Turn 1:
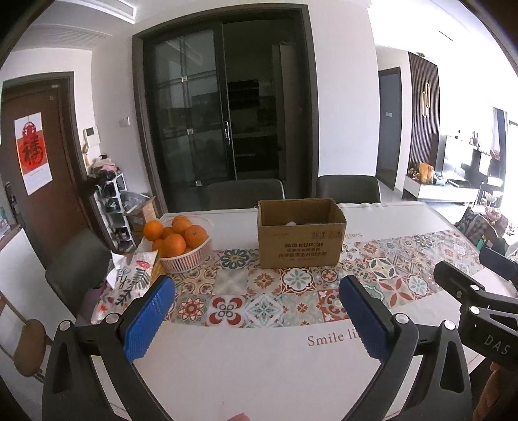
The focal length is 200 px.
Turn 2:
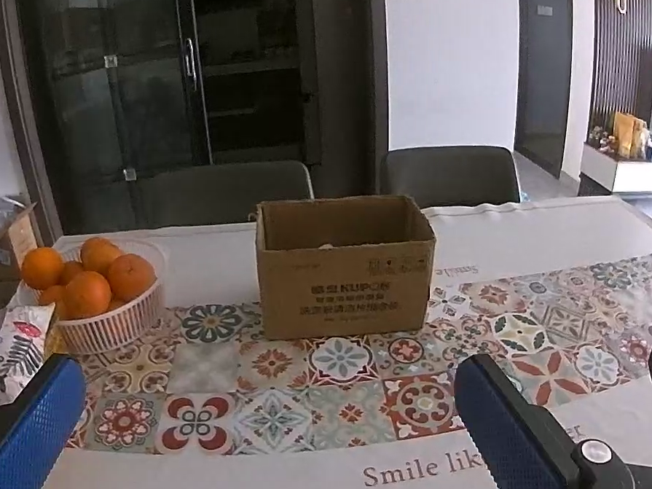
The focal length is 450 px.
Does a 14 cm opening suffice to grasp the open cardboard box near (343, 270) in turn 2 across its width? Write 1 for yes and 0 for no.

0

